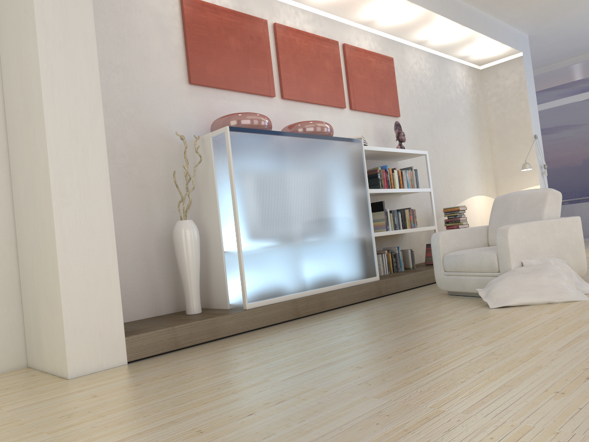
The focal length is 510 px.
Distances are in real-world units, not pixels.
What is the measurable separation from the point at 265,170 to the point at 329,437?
8.96 feet

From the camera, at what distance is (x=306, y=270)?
4302 mm

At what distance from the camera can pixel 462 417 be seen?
166 centimetres

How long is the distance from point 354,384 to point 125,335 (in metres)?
1.68

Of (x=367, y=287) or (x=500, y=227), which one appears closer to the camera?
(x=500, y=227)

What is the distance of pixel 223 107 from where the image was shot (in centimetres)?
473

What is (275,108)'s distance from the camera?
520cm

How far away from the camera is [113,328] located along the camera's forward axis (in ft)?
10.1

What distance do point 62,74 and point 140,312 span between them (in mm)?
1843

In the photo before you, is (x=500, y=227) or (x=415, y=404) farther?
(x=500, y=227)

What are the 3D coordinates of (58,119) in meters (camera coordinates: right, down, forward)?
(-1.38, -0.59, 2.98)

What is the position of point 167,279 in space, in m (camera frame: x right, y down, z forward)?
(-1.03, 0.48, 4.14)

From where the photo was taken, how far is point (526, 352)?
2363 millimetres

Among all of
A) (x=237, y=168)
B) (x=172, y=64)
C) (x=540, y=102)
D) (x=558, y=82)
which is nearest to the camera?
(x=237, y=168)

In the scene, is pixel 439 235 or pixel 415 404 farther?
pixel 439 235

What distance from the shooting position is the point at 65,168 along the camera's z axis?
2.97 metres

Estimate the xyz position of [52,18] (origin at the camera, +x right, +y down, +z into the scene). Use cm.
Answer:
(-143, -119, 301)

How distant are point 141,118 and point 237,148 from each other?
2.87ft

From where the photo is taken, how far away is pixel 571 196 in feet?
46.2

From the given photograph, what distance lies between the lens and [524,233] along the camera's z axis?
3951 mm

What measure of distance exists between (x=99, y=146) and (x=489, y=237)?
350 cm

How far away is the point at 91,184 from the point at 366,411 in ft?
7.01

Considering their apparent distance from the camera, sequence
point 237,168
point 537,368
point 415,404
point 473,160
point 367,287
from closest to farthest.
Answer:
point 415,404, point 537,368, point 237,168, point 367,287, point 473,160
